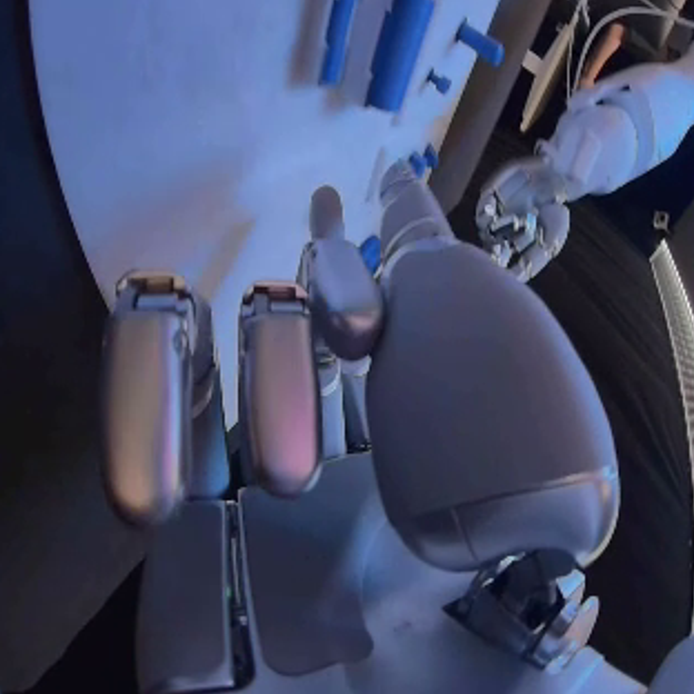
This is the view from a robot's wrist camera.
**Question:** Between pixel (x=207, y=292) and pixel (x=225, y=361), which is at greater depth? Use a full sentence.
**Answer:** From the camera's viewpoint, the farther of pixel (x=207, y=292) and pixel (x=225, y=361) is pixel (x=225, y=361).

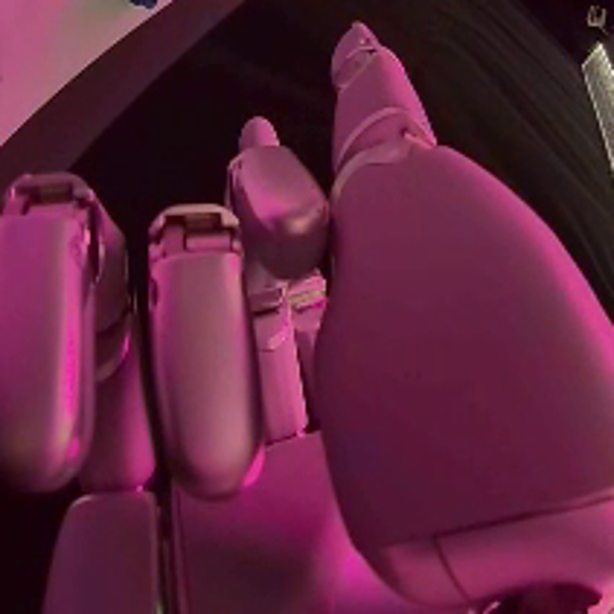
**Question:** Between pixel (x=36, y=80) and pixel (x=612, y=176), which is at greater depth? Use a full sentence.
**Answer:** From the camera's viewpoint, the farther of pixel (x=36, y=80) and pixel (x=612, y=176) is pixel (x=612, y=176).

